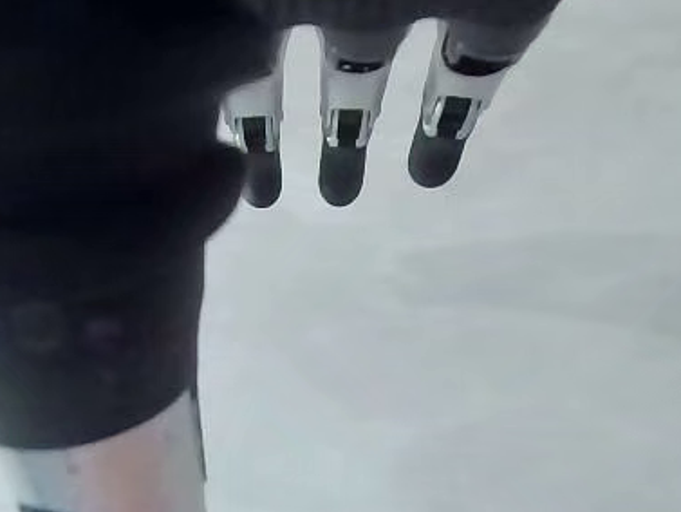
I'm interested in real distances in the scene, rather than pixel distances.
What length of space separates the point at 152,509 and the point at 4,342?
0.032 metres

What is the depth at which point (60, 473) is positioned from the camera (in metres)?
0.059

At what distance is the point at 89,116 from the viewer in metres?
0.046

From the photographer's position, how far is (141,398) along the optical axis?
0.201 ft

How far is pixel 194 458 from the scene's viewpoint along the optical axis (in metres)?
0.075

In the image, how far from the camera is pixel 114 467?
0.203 ft

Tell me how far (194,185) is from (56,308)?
19mm

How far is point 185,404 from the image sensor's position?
0.232 ft

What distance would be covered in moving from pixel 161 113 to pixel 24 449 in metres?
0.041

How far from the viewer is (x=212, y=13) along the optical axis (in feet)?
0.166

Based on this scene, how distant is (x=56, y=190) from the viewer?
1.84 inches

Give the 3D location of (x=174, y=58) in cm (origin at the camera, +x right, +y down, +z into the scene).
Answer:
(-1.5, -1.7, 4.9)

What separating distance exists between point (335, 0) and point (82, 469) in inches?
2.51

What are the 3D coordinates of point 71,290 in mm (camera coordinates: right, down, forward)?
(-26, 3, 50)

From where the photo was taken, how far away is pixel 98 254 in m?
0.050

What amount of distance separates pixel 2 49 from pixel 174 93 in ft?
0.047

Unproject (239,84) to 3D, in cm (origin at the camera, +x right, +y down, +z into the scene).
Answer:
(-1.1, -1.9, 6.2)
